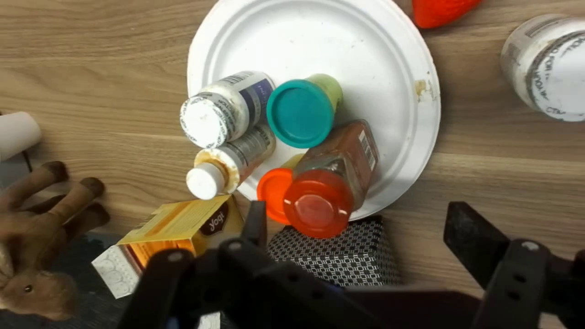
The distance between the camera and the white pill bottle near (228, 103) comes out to 23.9 centimeters.
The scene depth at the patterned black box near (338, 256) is 28.2 centimeters.
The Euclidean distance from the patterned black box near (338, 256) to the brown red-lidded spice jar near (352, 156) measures 9.8 centimeters.
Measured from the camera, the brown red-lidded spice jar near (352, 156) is 23.0 centimeters away.
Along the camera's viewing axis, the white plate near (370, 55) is 25.6 centimeters out.
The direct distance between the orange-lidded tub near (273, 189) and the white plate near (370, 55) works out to 13.2 centimeters.
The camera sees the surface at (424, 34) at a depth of 23.9 centimeters.
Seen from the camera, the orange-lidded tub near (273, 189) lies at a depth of 28.2 centimeters.
